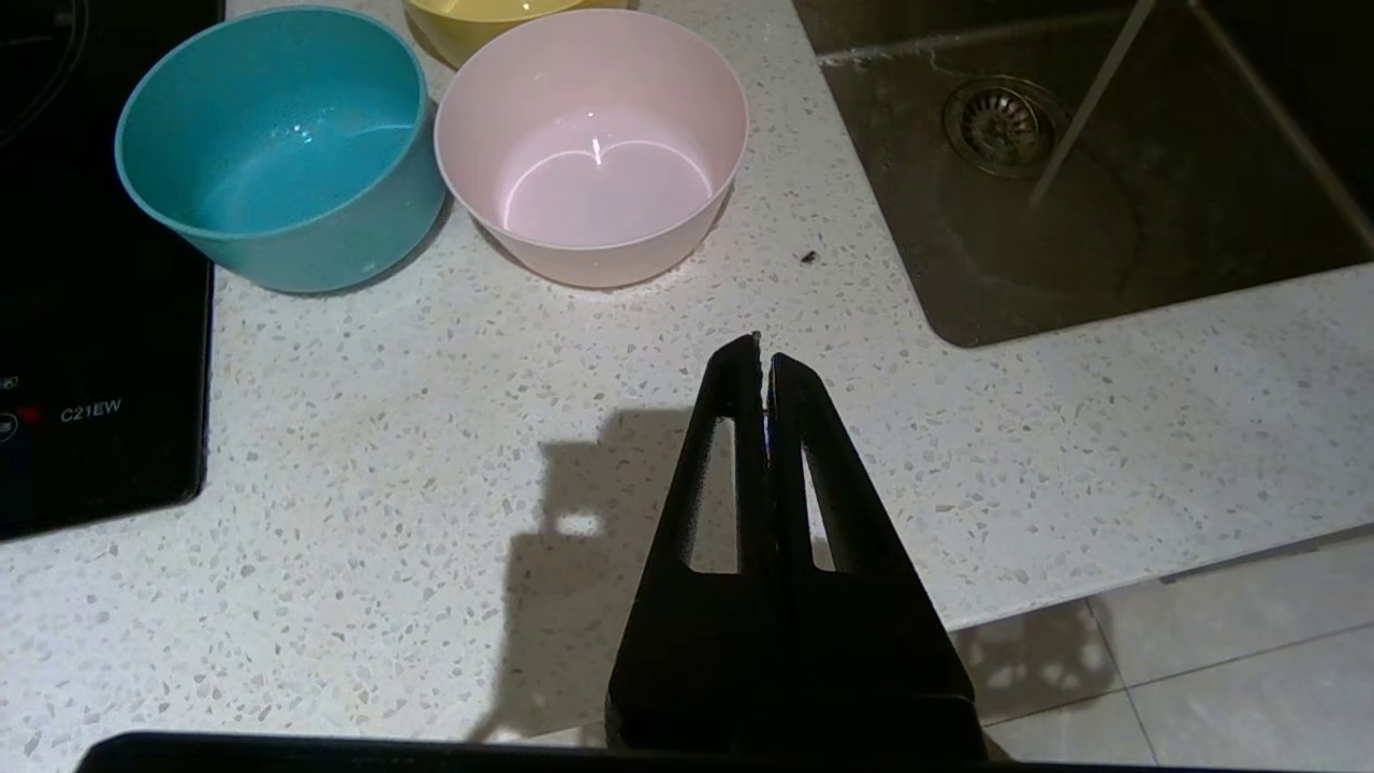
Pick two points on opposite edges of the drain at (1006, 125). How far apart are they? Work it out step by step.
Actual size ≈ 9.4 cm
Edge pixels: (951, 95), (1051, 150)
Size in the image = √((1051 − 951)² + (150 − 95)²) = 114 px
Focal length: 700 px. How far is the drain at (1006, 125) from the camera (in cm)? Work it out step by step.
Depth = focal length × actual size ÷ size in the image = 700 × 9.4 ÷ 114 = 57.7 cm
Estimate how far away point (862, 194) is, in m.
0.303
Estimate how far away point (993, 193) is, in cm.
55.1
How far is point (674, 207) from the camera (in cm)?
29.8
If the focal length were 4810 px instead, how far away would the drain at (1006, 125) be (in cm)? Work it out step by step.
Depth = focal length × actual size ÷ size in the image = 4810 × 9.4 ÷ 114 = 396.6 cm
